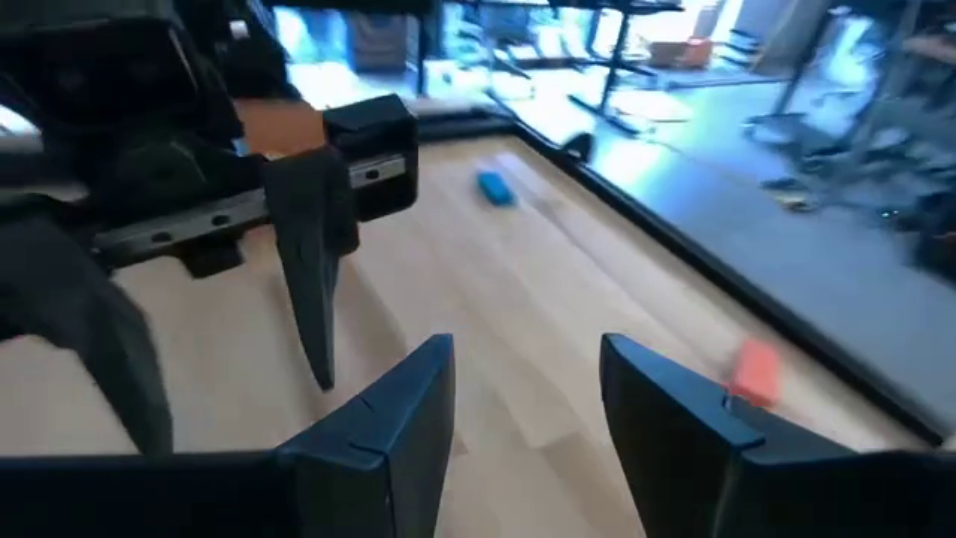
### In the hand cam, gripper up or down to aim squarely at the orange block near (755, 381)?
Down

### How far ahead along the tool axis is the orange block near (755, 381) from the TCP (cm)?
21.5 centimetres

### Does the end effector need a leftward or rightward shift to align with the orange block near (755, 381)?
Right

